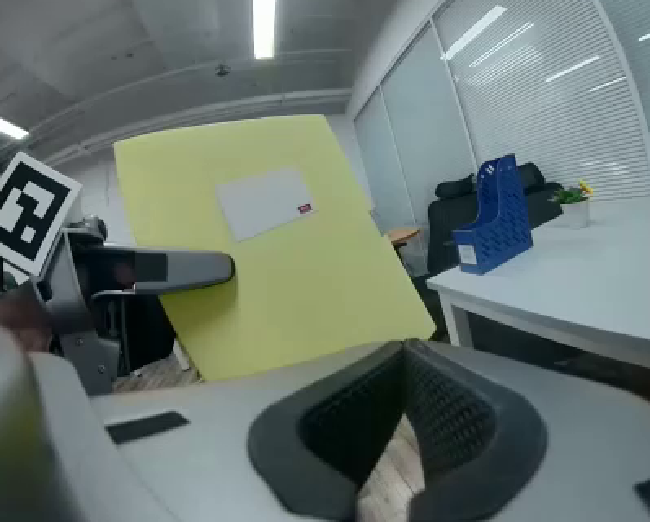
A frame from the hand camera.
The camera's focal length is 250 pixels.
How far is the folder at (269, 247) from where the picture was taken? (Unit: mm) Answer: About 247 mm.
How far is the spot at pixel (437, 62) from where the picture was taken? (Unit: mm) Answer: About 1363 mm.
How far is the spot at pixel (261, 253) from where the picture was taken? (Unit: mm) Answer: About 242 mm.
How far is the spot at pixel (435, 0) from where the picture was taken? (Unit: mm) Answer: About 1092 mm.
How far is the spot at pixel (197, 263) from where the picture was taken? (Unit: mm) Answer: About 199 mm.
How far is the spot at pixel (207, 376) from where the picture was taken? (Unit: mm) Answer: About 200 mm.
